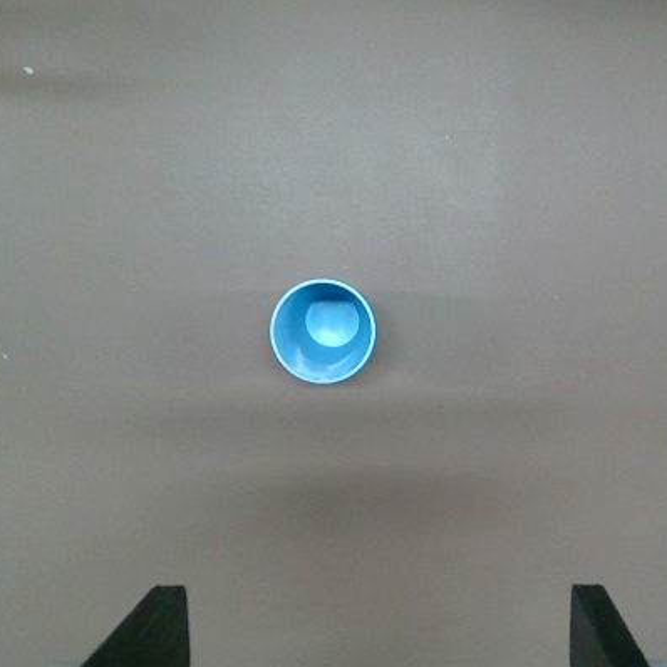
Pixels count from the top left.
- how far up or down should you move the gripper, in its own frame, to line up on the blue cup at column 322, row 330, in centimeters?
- The gripper should go 4.6 cm up.
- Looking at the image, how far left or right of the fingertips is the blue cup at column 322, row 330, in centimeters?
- My estimate is 8.1 cm left.
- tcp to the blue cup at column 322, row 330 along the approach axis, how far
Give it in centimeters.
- The blue cup at column 322, row 330: 43.0 cm.
